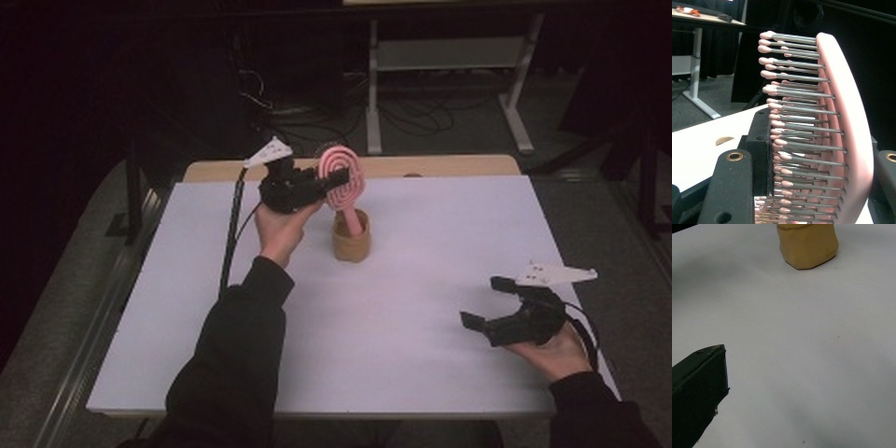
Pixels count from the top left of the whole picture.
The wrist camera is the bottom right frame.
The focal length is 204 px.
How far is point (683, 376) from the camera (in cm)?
6.4
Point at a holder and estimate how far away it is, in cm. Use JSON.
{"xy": [807, 245], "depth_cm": 26.4}
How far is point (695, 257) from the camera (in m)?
0.393
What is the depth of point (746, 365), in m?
0.191
